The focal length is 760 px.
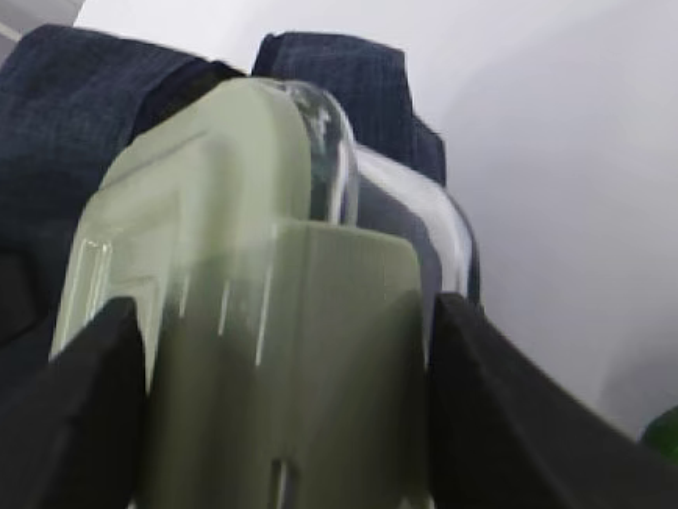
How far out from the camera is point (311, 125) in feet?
0.385

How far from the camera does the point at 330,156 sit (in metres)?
0.116

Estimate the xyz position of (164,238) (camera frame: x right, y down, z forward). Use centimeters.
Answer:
(-3.0, -0.3, 13.2)

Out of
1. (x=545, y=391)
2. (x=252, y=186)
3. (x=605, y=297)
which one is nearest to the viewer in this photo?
(x=545, y=391)

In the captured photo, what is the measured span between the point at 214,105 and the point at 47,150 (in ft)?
0.385

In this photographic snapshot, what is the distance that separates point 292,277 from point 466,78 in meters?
0.350

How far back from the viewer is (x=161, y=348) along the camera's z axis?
119mm

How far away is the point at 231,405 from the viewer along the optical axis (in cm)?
10.6

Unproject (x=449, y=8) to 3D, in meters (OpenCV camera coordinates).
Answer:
(0.066, -0.147, 0.454)

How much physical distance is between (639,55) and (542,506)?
1.128 feet

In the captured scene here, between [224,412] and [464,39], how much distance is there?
374 millimetres

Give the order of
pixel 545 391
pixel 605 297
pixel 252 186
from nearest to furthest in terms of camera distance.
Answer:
pixel 545 391 → pixel 252 186 → pixel 605 297

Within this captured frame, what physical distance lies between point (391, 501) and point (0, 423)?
5.6 cm

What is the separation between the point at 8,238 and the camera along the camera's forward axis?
0.749 feet

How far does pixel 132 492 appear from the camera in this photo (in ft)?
0.363

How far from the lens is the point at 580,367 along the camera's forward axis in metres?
0.345

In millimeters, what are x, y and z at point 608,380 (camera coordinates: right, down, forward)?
(112, 52, 337)

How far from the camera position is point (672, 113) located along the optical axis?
35.5cm

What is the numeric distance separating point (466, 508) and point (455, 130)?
13.43 inches

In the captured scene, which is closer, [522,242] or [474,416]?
[474,416]

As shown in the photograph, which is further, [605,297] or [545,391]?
[605,297]

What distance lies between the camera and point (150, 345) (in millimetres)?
123

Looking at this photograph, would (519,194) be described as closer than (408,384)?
No
